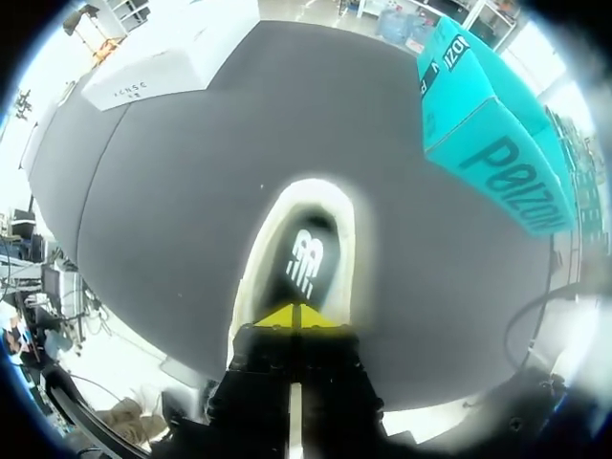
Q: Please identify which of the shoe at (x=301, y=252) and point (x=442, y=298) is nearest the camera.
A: shoe at (x=301, y=252)
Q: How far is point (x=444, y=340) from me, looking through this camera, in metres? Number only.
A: 0.214
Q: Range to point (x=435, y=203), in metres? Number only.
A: 0.233
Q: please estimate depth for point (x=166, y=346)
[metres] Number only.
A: 0.212
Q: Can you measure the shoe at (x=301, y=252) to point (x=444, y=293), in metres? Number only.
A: 0.216
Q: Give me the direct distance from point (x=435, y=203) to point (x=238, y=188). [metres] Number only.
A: 0.262
